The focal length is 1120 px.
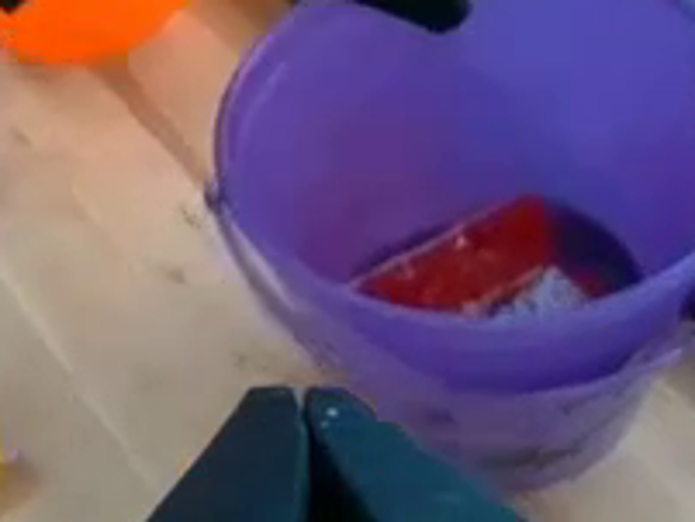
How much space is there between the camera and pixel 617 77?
0.356 meters

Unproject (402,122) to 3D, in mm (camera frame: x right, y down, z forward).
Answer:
(17, -45, 364)

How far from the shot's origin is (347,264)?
37.5 cm

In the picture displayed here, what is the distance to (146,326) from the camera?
41.7 cm

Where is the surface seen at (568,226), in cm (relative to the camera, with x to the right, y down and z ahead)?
(7.6, -1.2, 40.5)

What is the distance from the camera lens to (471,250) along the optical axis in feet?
1.321

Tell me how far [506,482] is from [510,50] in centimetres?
13.4

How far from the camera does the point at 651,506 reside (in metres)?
0.359

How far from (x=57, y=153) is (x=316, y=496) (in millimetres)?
416

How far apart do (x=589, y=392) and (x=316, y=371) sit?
0.420 feet

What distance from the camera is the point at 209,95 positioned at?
0.493m

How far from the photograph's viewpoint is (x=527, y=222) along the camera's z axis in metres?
0.405

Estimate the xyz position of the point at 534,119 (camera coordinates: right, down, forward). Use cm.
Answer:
(5.9, -4.6, 37.6)

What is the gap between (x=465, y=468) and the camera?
347mm

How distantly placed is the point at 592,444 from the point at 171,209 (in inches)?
7.65

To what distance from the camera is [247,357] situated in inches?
15.93
